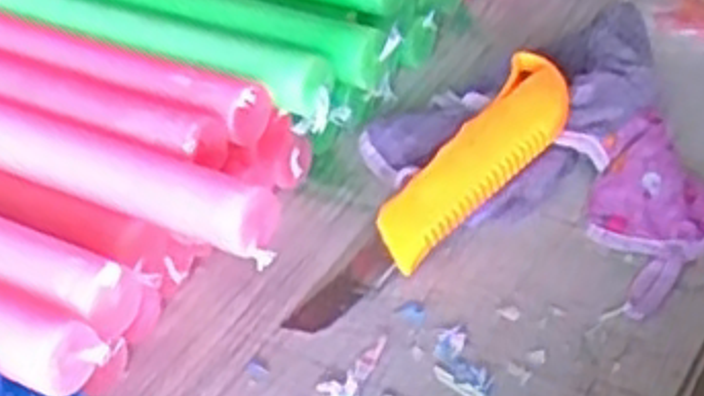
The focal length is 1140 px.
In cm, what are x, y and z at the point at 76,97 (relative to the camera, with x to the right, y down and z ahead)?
(-12.1, -4.4, 52.0)

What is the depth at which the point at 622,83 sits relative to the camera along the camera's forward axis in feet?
1.783

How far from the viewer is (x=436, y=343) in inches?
18.73

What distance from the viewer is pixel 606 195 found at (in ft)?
1.693

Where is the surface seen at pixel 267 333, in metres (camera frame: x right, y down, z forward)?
(-0.036, 0.059, 0.498)

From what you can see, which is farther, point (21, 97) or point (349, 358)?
point (21, 97)

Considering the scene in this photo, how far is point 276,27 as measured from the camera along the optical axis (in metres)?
0.546

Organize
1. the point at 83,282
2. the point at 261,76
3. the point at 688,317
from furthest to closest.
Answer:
the point at 261,76 → the point at 688,317 → the point at 83,282

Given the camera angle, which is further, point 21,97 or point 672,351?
point 21,97

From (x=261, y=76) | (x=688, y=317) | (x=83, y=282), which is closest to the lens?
(x=83, y=282)

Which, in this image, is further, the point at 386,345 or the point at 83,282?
the point at 386,345

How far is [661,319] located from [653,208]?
0.192ft

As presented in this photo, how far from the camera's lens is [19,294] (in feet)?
1.402

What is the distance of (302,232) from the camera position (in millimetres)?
534

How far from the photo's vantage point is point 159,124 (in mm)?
492

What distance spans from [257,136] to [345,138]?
7.4 cm

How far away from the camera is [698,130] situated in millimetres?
550

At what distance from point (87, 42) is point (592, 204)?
0.250 m

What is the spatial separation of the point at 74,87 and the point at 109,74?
16mm

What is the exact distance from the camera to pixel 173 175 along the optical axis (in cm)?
47.2

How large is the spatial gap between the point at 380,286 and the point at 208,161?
0.092 m

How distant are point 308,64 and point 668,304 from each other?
0.628 ft

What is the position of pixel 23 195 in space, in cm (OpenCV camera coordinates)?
(-14.4, -0.1, 51.9)
